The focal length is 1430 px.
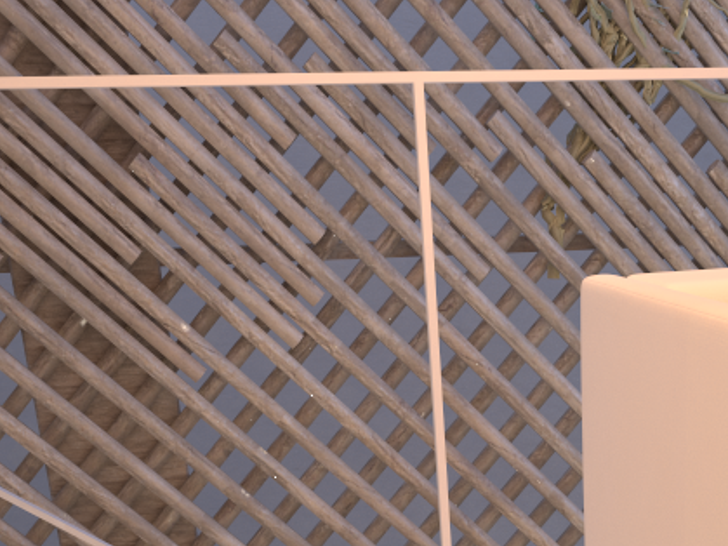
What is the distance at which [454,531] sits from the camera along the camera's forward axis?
430 cm

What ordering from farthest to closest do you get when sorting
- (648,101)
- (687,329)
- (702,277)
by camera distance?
(648,101) > (702,277) > (687,329)

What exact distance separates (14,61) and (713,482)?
7.28ft

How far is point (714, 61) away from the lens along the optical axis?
287cm

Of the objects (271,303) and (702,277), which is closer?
(702,277)

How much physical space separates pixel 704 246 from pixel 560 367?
35 centimetres

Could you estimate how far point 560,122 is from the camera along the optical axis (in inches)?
168

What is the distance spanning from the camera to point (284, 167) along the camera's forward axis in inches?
108

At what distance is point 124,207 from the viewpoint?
2.70m

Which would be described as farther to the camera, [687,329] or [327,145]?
[327,145]

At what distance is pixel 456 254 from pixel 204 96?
48 cm

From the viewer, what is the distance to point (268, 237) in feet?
9.18

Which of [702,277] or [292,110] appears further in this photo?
[292,110]

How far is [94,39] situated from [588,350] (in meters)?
1.89

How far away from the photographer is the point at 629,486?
0.86 metres

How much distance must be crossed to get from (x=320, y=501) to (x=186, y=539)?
0.27 metres

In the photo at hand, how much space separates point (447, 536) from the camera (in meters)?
1.36

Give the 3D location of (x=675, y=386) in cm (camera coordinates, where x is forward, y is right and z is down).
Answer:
(76, 16, 5)

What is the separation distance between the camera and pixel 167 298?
9.10 feet

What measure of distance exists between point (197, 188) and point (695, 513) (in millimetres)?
2057

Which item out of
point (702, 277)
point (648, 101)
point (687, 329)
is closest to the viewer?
point (687, 329)

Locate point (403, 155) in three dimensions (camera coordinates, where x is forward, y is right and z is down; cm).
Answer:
(277, 7, -18)

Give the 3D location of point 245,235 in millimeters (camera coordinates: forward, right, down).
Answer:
(2732, -199, -50)
